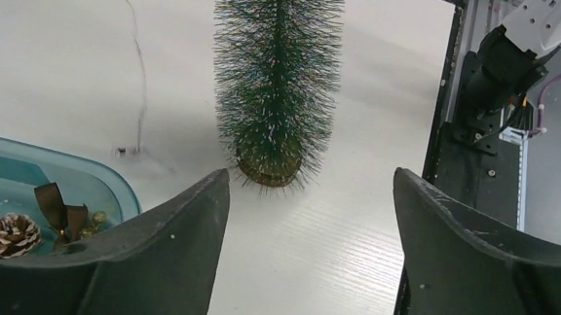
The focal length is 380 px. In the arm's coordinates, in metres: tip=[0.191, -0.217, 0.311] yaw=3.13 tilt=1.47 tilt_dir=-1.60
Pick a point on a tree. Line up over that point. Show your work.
Tree: at (280, 4)
Going straight down, the gripper lands at: (272, 307)
Error right in the picture ~ -0.016 m, ignoring height (the point only appears right of the landing spot because of the viewpoint)
Error up in the picture ~ 0.194 m
Picture right, in the arm's axes = (cos(yaw), sin(yaw)) = (cos(3.13), sin(3.13)) = (-1.000, 0.012)
Picture up, in the arm's axes = (-sin(yaw), cos(yaw)) = (-0.012, -1.000)
Move = error right * picture right + error up * picture up = -0.016 * (-1.000, 0.012) + 0.194 * (-0.012, -1.000) = (0.014, -0.194) m
Target = tip + move = (0.191, -0.217) + (0.014, -0.194) = (0.205, -0.411) m
Distance to move = sqrt(0.014**2 + (-0.194)**2) = 0.195 m
Lined up before the move (within 0.02 m)? 0.195 >= 0.02, so no
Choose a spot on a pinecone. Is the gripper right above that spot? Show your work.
Pinecone: at (20, 234)
Going straight down, the gripper lands at: (272, 307)
Error right in the picture ~ -0.253 m
Error up in the picture ~ 0.056 m
Picture right, in the arm's axes = (cos(yaw), sin(yaw)) = (cos(3.13), sin(3.13)) = (-1.000, 0.012)
Picture up, in the arm's axes = (-sin(yaw), cos(yaw)) = (-0.012, -1.000)
Move = error right * picture right + error up * picture up = -0.253 * (-1.000, 0.012) + 0.056 * (-0.012, -1.000) = (0.252, -0.059) m
Target = tip + move = (0.191, -0.217) + (0.252, -0.059) = (0.443, -0.276) m
Distance to move = sqrt(0.252**2 + (-0.059)**2) = 0.259 m
Lined up (within 0.02 m)? 0.259 >= 0.02, so no
